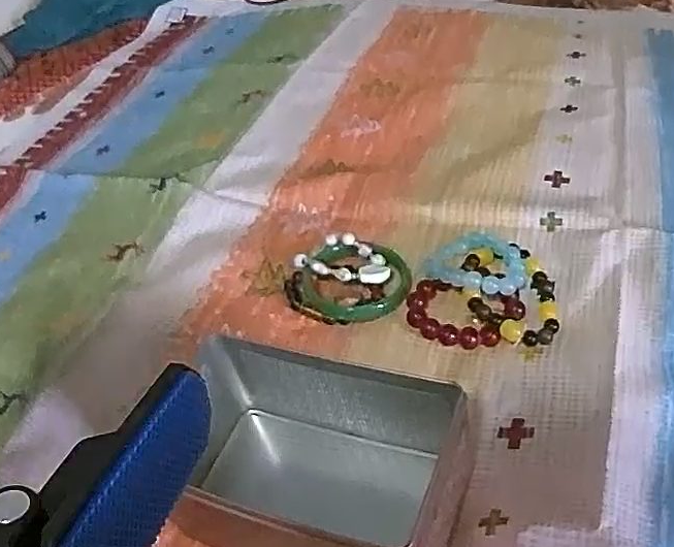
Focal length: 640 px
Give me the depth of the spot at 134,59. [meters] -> 0.812 m
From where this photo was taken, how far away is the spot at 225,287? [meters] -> 0.455 m
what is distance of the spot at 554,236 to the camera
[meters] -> 0.426 m
